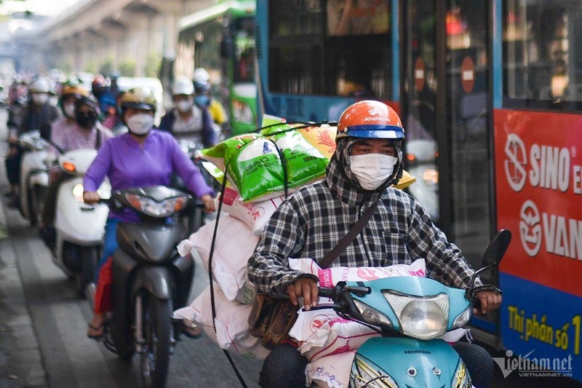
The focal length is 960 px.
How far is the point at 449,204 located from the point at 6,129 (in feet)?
107

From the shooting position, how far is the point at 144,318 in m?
5.39

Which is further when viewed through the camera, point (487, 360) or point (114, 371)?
point (114, 371)

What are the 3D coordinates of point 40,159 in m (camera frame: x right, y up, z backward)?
(-2.90, 0.40, -11.15)

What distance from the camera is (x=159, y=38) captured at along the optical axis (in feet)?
199

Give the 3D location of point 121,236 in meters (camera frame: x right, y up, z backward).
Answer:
(-0.97, -0.24, -5.50)

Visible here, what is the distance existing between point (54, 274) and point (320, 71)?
123 inches

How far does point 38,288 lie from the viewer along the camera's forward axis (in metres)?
8.38

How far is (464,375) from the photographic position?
3.04 m

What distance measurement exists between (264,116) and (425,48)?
6.59 feet

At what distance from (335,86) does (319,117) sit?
1.27ft

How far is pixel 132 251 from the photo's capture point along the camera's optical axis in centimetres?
538

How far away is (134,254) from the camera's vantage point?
5.38 metres

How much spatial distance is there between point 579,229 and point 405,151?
2562mm

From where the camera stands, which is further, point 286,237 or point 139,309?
point 139,309

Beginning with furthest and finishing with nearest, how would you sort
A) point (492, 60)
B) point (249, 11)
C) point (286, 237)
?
point (249, 11) > point (492, 60) > point (286, 237)

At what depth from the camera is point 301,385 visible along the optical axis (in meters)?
3.40

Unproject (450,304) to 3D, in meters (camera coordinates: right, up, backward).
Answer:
(0.50, -0.35, -3.03)

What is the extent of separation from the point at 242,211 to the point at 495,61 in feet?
7.17

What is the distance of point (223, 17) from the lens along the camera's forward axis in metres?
20.2

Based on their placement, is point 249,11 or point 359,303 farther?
point 249,11

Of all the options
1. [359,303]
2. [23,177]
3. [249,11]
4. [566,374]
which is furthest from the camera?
[249,11]

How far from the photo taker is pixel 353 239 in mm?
3613
